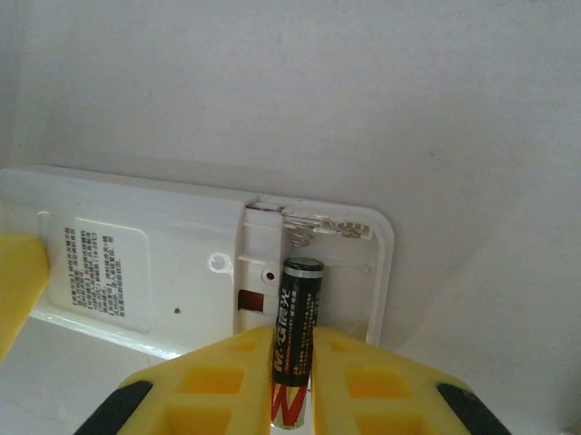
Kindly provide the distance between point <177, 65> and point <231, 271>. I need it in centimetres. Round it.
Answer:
Around 6 cm, point to point.
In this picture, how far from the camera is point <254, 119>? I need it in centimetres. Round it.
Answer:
I'd estimate 10 cm.
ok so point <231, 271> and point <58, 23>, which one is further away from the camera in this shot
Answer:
Point <58, 23>.
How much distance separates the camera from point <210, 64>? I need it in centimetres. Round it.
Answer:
Estimated at 10 cm.
